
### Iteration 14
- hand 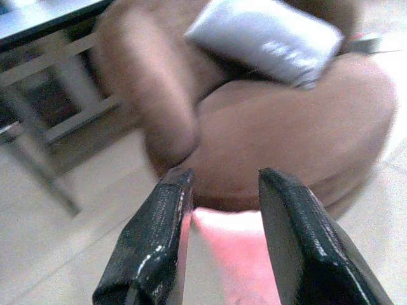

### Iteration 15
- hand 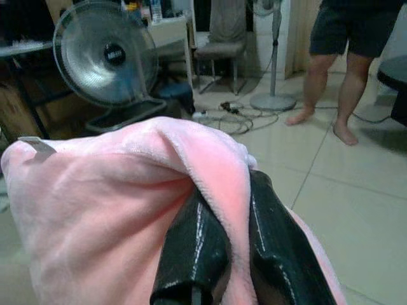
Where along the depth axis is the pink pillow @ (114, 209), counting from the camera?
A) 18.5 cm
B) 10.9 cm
B)
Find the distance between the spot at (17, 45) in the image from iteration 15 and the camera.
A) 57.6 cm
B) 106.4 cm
B)
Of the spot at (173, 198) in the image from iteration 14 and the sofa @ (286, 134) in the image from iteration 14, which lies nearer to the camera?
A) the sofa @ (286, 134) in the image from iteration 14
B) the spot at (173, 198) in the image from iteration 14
B)
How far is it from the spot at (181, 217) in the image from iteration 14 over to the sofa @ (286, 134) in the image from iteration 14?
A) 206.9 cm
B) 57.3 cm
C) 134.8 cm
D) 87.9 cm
B)
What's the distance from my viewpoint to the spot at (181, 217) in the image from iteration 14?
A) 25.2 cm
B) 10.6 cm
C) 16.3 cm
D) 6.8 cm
D)
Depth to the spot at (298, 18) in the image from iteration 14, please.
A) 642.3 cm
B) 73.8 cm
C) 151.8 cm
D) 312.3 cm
B)
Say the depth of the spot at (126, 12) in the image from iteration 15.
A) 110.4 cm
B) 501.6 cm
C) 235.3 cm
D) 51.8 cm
A)
